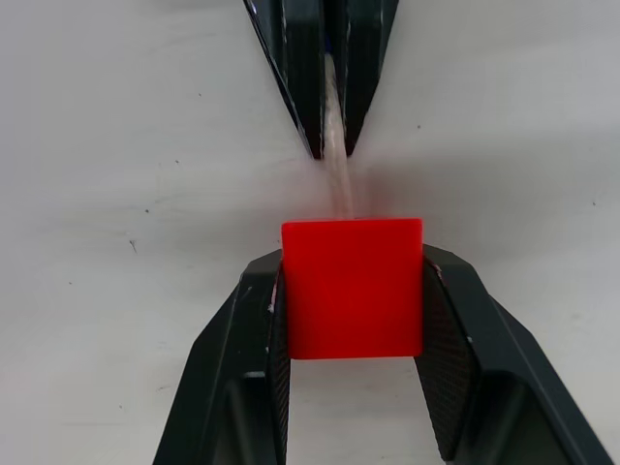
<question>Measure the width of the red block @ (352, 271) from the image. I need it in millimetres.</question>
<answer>28</answer>
